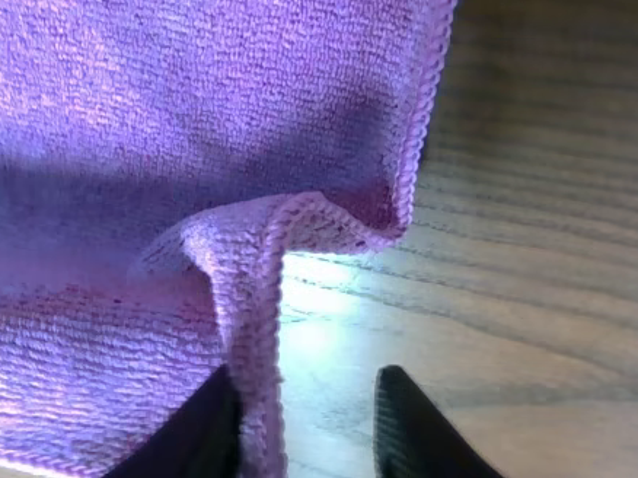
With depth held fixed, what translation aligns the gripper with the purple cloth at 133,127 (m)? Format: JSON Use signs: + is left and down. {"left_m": 0.046, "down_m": -0.044}
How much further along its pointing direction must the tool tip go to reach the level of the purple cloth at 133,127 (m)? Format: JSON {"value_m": 0.050}
